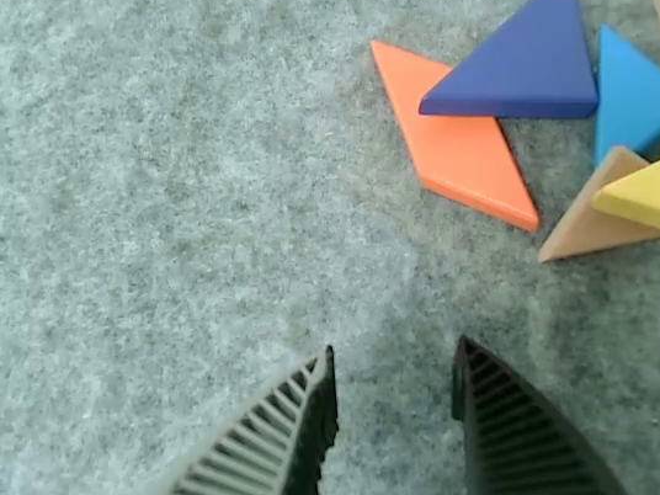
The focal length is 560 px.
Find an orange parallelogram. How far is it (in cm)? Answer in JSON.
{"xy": [456, 155], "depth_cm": 14.4}
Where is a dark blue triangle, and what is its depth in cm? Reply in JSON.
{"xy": [523, 69], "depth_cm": 14.2}
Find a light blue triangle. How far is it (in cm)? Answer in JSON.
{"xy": [634, 100], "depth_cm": 13.8}
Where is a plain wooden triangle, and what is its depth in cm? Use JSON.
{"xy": [591, 218], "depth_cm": 13.2}
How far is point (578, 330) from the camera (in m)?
0.136
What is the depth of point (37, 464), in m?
0.146
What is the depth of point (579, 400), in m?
0.133
